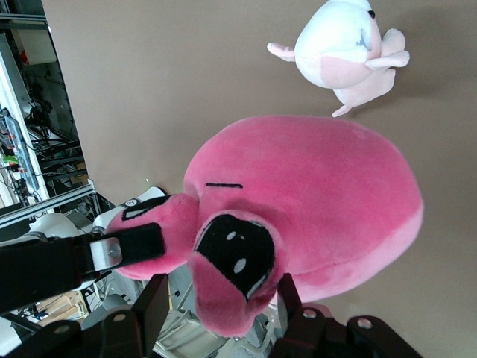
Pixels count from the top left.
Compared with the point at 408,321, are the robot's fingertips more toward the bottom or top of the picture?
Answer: top
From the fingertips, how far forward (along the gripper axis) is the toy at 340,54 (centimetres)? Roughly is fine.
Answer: ~19 centimetres
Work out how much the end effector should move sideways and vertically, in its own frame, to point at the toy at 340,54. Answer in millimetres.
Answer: 128 millimetres to the right, then 185 millimetres up
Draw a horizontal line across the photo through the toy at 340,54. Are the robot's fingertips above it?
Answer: no
